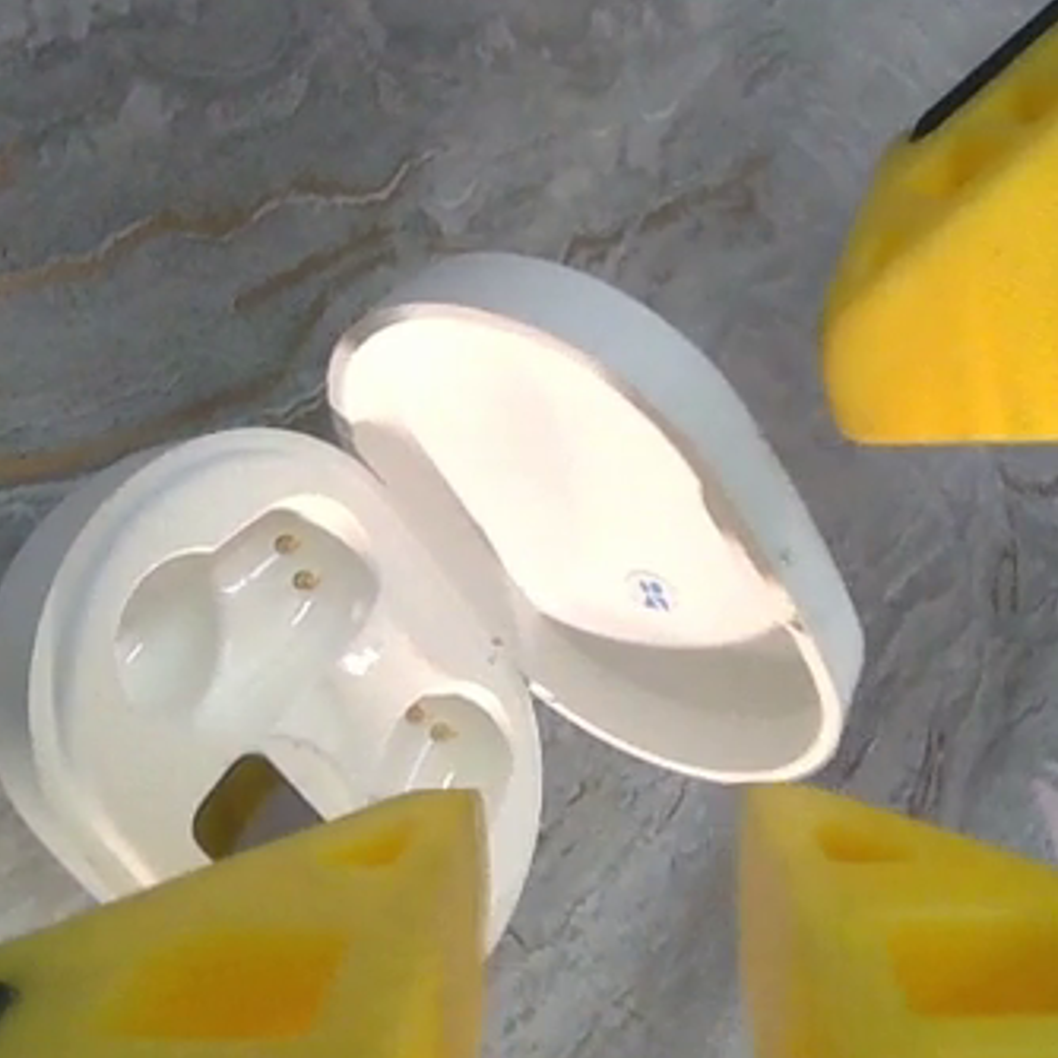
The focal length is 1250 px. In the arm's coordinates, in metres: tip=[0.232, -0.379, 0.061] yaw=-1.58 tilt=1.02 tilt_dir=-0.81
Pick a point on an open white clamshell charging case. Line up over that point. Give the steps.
Open white clamshell charging case: at (235, 574)
Where the gripper would land: (261, 796)
Error right in the image ≈ -0.013 m
Error up in the image ≈ 0.022 m
Image right, in the arm's axes = (cos(yaw), sin(yaw)) = (cos(-1.58), sin(-1.58)) = (-0.009, -1.000)
Image up, in the arm's axes = (-sin(yaw), cos(yaw)) = (1.000, -0.009)
Move = error right * image right + error up * image up = -0.013 * (-0.009, -1.000) + 0.022 * (1.000, -0.009) = (0.022, 0.013) m
Goal = tip + move = (0.232, -0.379) + (0.022, 0.013) = (0.254, -0.366) m
Distance to move = sqrt(0.022^2 + 0.013^2) = 0.026 m
Already lined up (within 0.02 m)? 0.026 >= 0.02, so no
